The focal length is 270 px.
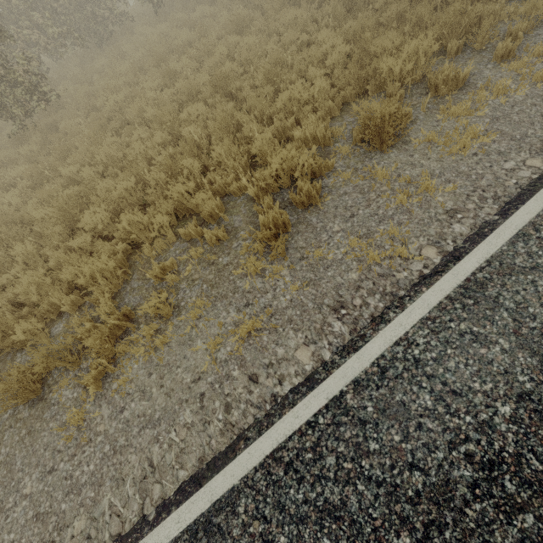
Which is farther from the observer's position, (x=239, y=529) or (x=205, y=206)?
(x=205, y=206)

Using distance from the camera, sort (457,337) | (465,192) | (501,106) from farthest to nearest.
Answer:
(501,106)
(465,192)
(457,337)

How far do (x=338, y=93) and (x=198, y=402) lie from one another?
20.9 feet

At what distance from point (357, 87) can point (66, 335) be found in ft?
23.5

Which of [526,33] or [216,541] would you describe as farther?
[526,33]

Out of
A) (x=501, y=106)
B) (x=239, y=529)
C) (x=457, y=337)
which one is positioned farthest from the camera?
(x=501, y=106)

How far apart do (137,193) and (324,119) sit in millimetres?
4257

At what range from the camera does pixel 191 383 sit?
10.8 ft

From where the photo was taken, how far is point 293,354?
313 centimetres

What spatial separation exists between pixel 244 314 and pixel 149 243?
270cm

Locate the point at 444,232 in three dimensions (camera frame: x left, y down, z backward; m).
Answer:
(-2.17, -0.49, -3.42)

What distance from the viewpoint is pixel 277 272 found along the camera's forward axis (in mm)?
3820

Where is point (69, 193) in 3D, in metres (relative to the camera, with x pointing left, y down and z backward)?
(4.72, -1.82, -6.36)

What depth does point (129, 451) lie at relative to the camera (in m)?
3.08

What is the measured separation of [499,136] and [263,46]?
23.2ft

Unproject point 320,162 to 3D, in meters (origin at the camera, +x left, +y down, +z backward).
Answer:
(-0.80, -1.78, -4.44)

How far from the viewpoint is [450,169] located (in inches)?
156

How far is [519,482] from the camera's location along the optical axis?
1985 mm

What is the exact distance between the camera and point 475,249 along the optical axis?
10.1ft

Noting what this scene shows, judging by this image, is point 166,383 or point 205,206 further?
point 205,206

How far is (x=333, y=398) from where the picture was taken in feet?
8.73

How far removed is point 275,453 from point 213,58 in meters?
9.93

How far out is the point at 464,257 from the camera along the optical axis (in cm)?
307
